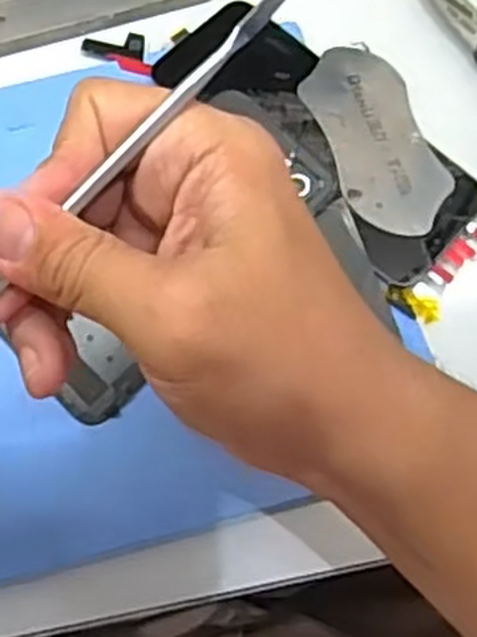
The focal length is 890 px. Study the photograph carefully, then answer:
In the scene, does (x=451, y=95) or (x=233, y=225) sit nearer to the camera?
(x=233, y=225)

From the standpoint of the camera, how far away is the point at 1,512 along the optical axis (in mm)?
367

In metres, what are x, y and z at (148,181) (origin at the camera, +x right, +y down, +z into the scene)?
(-0.025, -0.038, 0.246)

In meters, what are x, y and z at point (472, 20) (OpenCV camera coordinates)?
(0.118, -0.151, 0.451)

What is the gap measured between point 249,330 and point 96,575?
0.644 ft

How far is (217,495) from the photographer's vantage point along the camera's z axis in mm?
377

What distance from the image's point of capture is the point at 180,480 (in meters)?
0.38

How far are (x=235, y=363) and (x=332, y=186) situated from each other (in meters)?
0.21

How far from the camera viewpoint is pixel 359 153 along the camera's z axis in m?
0.42

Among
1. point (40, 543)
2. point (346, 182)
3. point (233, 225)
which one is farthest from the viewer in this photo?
point (346, 182)

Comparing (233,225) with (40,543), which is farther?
(40,543)

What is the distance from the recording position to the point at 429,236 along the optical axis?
1.366ft

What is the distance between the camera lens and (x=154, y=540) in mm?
378

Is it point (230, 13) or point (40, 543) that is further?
point (230, 13)

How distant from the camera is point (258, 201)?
0.23 meters

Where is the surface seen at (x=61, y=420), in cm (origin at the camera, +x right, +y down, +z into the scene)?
(-7.4, 4.2, 37.5)

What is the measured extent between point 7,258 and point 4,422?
15.3 cm

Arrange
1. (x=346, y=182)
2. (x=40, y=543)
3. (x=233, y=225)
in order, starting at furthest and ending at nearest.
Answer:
(x=346, y=182) > (x=40, y=543) > (x=233, y=225)

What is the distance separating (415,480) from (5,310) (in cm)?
12.1

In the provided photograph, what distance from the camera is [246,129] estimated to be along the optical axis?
244 millimetres

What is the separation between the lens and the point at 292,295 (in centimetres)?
23.4

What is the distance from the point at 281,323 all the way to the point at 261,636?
32.0cm

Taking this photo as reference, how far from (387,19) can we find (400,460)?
0.900 ft
